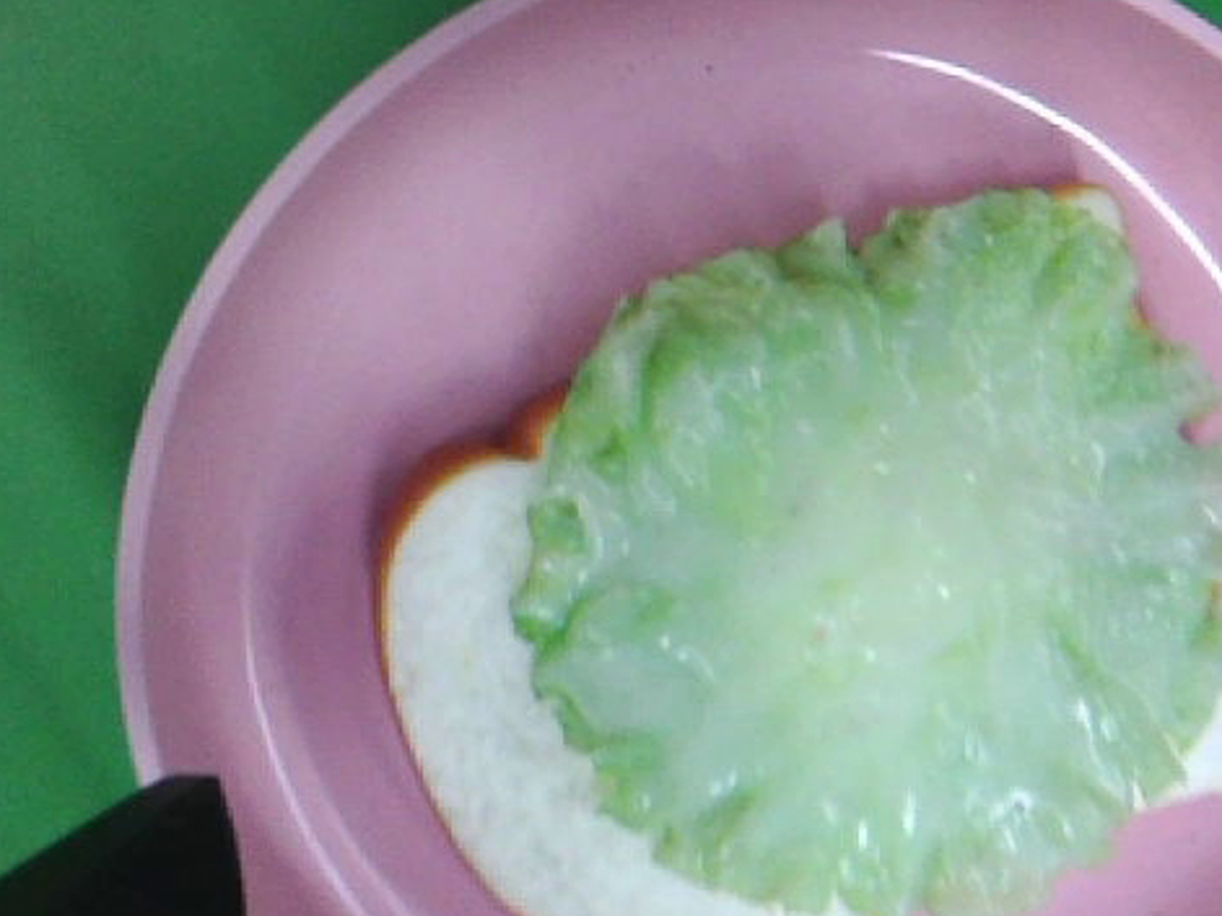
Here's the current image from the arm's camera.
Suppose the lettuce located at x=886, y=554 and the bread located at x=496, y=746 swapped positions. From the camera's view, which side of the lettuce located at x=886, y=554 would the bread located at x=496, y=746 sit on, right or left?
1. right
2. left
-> 1
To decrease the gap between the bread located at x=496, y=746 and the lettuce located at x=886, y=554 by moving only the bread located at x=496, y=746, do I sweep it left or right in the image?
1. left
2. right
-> 2
